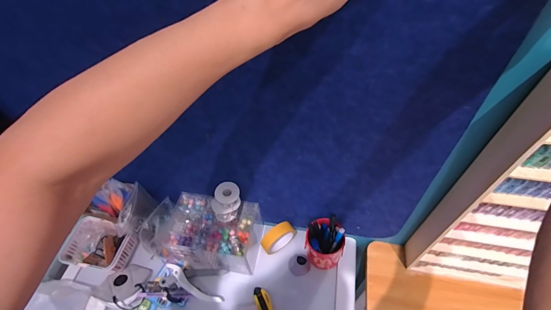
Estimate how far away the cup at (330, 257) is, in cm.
74.1
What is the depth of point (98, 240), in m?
0.74
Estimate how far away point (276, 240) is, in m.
0.76
